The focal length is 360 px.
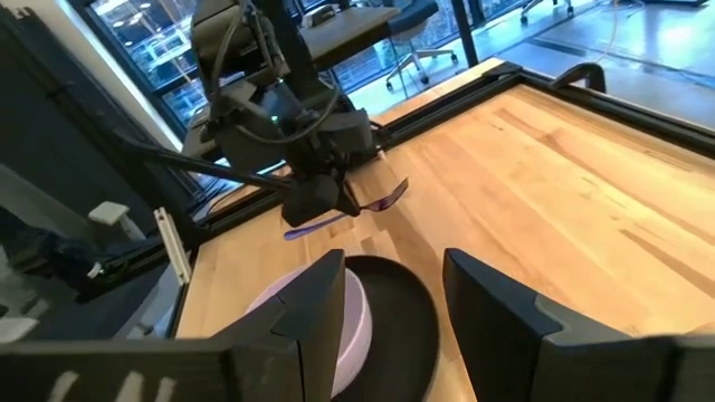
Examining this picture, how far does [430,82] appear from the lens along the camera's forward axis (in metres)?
3.193

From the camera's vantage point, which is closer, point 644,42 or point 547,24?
point 644,42

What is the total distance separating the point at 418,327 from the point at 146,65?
3.898m

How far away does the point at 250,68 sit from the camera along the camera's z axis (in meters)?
0.361

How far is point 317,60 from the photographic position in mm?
1051

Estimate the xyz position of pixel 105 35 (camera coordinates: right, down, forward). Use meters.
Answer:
(-2.264, -1.455, 3.127)

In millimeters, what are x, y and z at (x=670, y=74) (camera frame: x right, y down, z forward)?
(1718, -714, 2009)

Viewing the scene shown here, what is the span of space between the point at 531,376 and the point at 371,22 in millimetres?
1166

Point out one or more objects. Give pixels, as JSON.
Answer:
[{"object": "fork", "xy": [334, 218]}]

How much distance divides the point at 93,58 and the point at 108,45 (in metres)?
0.263

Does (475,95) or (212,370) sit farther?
(475,95)

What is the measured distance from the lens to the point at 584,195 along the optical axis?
43.7 centimetres

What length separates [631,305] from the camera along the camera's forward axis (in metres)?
0.321

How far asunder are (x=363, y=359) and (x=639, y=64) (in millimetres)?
2714

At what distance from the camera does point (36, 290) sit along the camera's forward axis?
142.4 centimetres

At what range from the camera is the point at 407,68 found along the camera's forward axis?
3.600 metres

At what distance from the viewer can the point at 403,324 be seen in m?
0.388

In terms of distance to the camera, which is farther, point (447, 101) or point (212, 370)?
point (447, 101)
